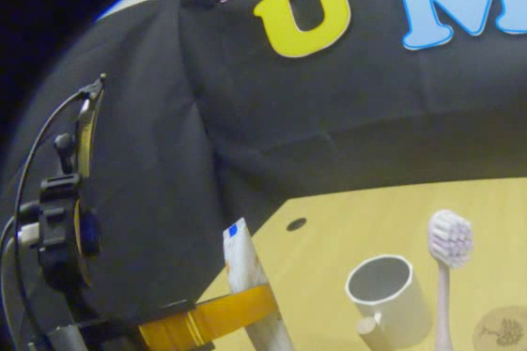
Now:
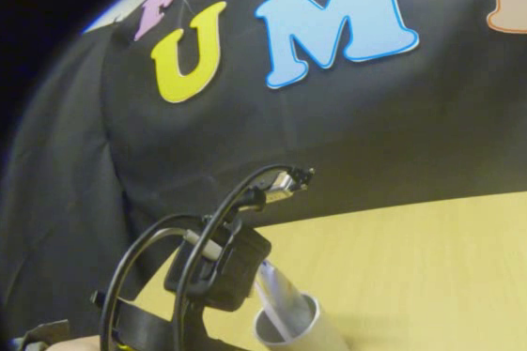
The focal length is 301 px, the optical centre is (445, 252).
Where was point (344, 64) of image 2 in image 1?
[495, 34]
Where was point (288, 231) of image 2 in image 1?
[426, 192]
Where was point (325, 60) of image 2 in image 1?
[474, 27]
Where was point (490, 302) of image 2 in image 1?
out of view
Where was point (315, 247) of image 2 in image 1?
[459, 211]
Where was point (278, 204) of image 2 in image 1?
[409, 166]
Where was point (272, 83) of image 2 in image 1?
[411, 44]
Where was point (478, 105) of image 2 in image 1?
out of view
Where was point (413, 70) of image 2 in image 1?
out of view
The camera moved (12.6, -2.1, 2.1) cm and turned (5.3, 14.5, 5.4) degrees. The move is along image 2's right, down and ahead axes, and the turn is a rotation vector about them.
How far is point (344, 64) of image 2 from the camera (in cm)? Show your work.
In image 1: (495, 34)
Lens distortion: too large to triangulate
Depth by eye ≈ 43.5 cm
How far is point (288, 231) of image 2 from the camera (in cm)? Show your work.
In image 1: (426, 192)
Lens distortion: too large to triangulate
Depth by eye ≈ 61.0 cm
